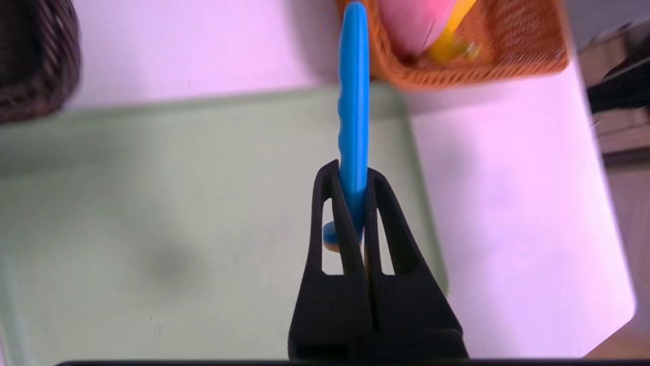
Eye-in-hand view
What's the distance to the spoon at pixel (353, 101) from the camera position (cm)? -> 10.1 cm
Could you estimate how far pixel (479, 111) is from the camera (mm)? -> 449 mm
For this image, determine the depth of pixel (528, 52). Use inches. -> 16.8 in
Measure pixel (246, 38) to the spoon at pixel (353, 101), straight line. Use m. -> 0.267 m
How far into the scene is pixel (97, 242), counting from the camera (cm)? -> 25.2 cm
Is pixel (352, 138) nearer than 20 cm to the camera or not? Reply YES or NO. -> YES
